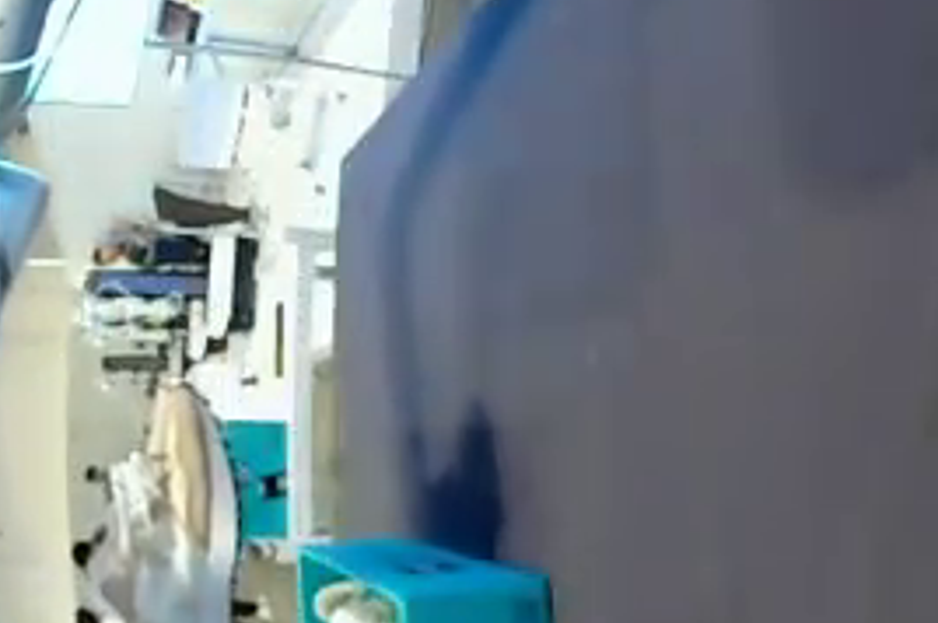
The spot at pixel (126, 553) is 35.7 cm above the table.
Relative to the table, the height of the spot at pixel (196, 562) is 29.8 cm.
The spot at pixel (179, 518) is 31.1 cm above the table.
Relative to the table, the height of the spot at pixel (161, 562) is 32.8 cm.
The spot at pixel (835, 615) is 0.0 cm above the table.
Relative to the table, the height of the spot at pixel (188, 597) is 30.7 cm.
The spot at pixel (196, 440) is 29.5 cm above the table.
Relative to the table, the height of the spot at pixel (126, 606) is 36.0 cm.
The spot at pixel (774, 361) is 0.0 cm above the table.
